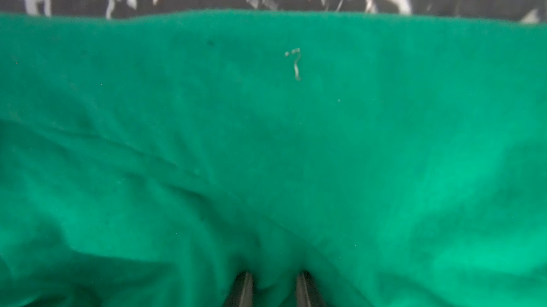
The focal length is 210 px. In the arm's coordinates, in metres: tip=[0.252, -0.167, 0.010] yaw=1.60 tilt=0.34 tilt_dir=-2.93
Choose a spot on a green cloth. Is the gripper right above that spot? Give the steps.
Green cloth: at (174, 168)
Spot straight below the gripper: (277, 284)
Gap right in the image ≈ -0.045 m
Gap up in the image ≈ 0.049 m
Image right, in the arm's axes = (cos(yaw), sin(yaw)) = (cos(1.60), sin(1.60)) = (-0.029, 1.000)
Image up, in the arm's axes = (-sin(yaw), cos(yaw)) = (-1.000, -0.029)
Move = gap right * image right + gap up * image up = -0.045 * (-0.029, 1.000) + 0.049 * (-1.000, -0.029) = (-0.048, -0.046) m
Goal = tip + move = (0.252, -0.167) + (-0.048, -0.046) = (0.204, -0.213) m
Distance to move = sqrt((-0.048)^2 + (-0.046)^2) = 0.066 m
Lined up (within 0.02 m)? 0.066 >= 0.02, so no
